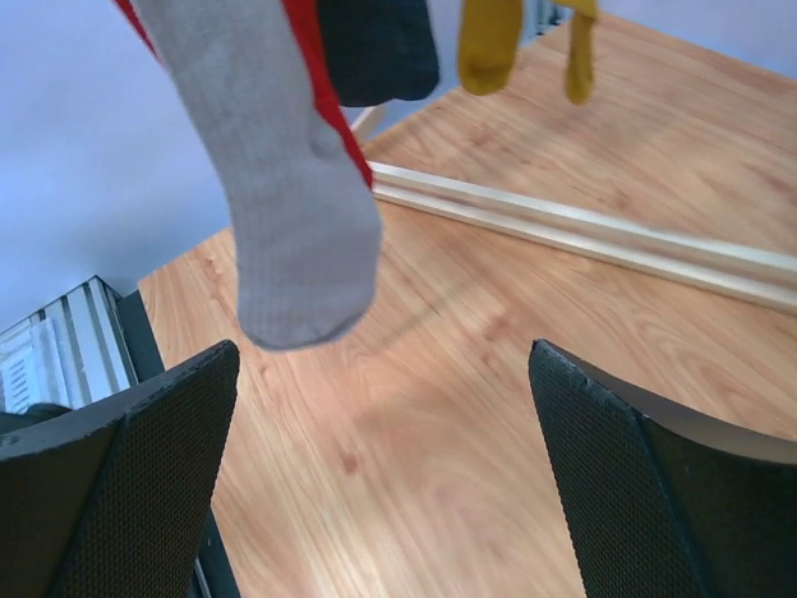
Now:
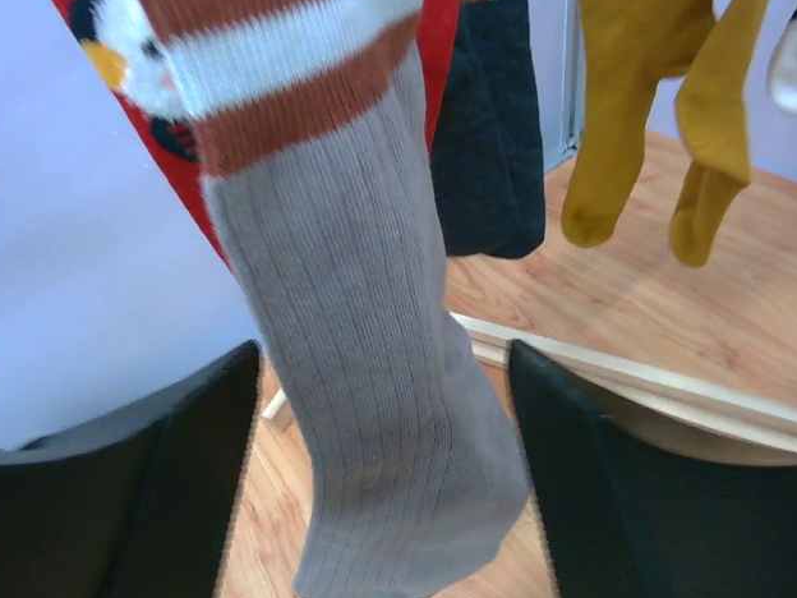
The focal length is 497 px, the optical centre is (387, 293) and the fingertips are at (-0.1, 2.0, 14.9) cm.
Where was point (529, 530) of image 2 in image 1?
[439, 327]
